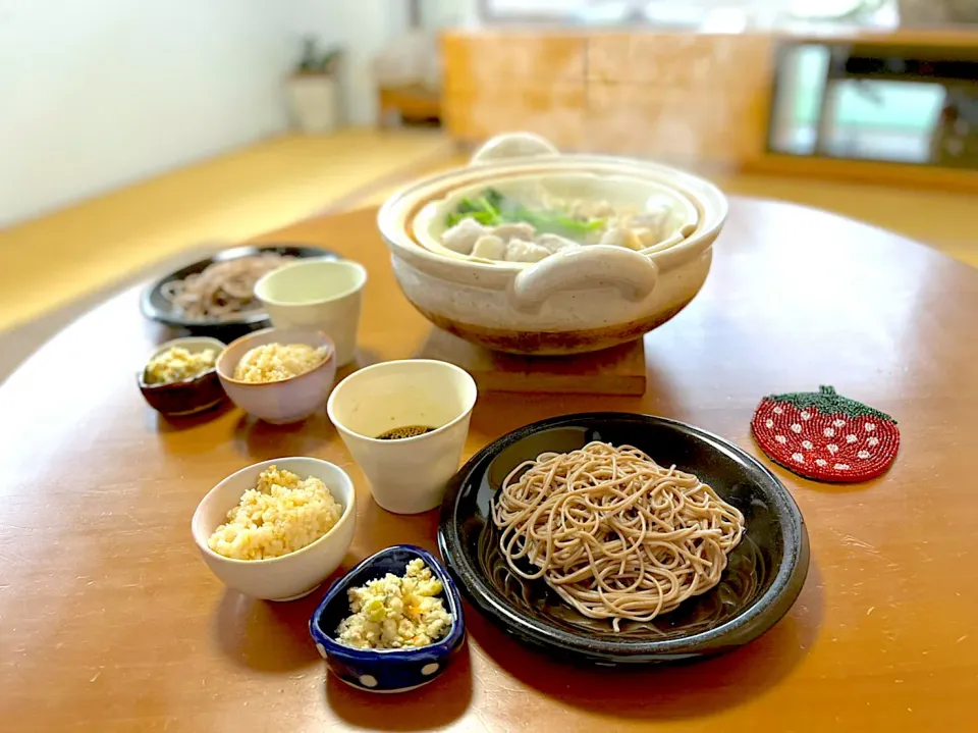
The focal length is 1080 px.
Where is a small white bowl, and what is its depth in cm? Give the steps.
Location: (286, 566)
Opposite edges: (201, 554), (356, 513)
Size in pixels = √((356 − 201)² + (554 − 513)²) = 160 px
True size ≈ 10.4 cm
Distance from the camera = focal length × true size / size in pixels = 1080 × 10.4 / 160 = 70.2 cm
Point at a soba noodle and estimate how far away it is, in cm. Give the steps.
Location: (614, 530)
Opposite edges: (492, 508), (728, 553)
Size in pixels = √((728 − 492)² + (553 − 508)²) = 240 px
True size ≈ 16.3 cm
Distance from the camera = focal length × true size / size in pixels = 1080 × 16.3 / 240 = 73.3 cm
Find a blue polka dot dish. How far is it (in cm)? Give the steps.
Location: (386, 661)
Opposite edges: (331, 671), (449, 579)
Size in pixels = √((449 − 331)² + (671 − 579)²) = 150 px
True size ≈ 8.9 cm
Distance from the camera = focal length × true size / size in pixels = 1080 × 8.9 / 150 = 64.1 cm
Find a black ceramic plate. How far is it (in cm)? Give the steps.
Location: (670, 633)
Opposite edges: (438, 532), (808, 560)
Size in pixels = √((808 − 438)² + (560 − 532)²) = 371 px
True size ≈ 24.2 cm
Distance from the camera = focal length × true size / size in pixels = 1080 × 24.2 / 371 = 70.4 cm
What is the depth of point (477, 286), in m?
0.86
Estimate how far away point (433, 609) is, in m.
0.66
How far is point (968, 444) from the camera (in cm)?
82.9
